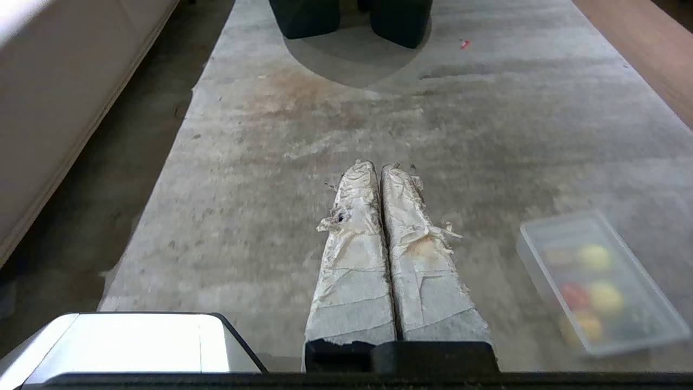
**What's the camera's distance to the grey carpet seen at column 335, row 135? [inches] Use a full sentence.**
The depth of the grey carpet seen at column 335, row 135 is 41.6 inches.

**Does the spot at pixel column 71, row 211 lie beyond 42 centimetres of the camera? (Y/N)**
Y.

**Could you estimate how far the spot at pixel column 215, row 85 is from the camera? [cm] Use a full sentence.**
In this image, the depth of the spot at pixel column 215, row 85 is roughly 127.5 centimetres.

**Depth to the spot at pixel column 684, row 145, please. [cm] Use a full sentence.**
The camera sees the spot at pixel column 684, row 145 at a depth of 91.5 centimetres.

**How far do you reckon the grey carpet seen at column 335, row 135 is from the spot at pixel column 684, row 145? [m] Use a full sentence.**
The spot at pixel column 684, row 145 lies at a distance from the grey carpet seen at column 335, row 135 of about 0.948 metres.

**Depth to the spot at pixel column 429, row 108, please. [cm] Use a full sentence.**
The range from the camera to the spot at pixel column 429, row 108 is 109.5 centimetres.

